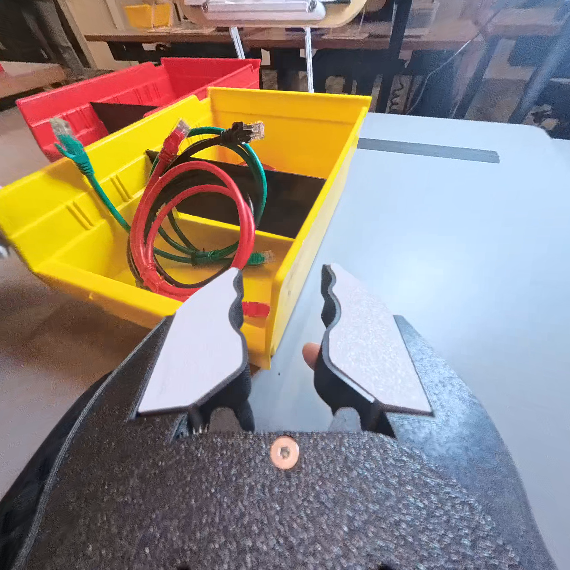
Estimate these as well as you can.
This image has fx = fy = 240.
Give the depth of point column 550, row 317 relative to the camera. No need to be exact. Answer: About 8 inches.
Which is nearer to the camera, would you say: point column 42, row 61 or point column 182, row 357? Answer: Point column 182, row 357 is closer.
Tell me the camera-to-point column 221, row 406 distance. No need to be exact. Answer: It's roughly 3 inches from the lens.
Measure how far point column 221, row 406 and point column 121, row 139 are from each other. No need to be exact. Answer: roughly 10 inches
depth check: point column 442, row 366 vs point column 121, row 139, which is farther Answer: Probably point column 121, row 139.
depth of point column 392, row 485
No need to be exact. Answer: I'd say 2 inches.
